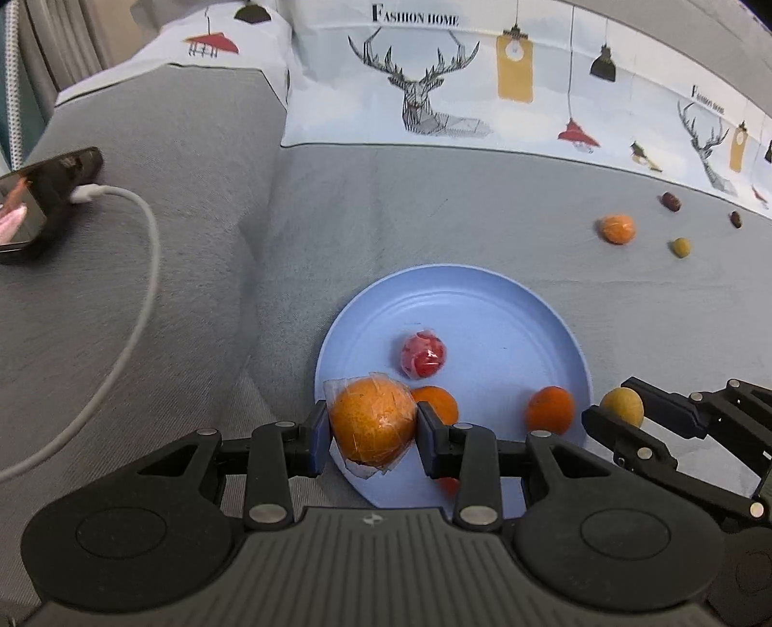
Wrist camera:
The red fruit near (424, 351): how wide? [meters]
0.032 metres

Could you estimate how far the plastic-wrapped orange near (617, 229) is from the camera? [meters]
0.324 metres

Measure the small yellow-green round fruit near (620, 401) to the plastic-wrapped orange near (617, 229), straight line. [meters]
0.267 metres

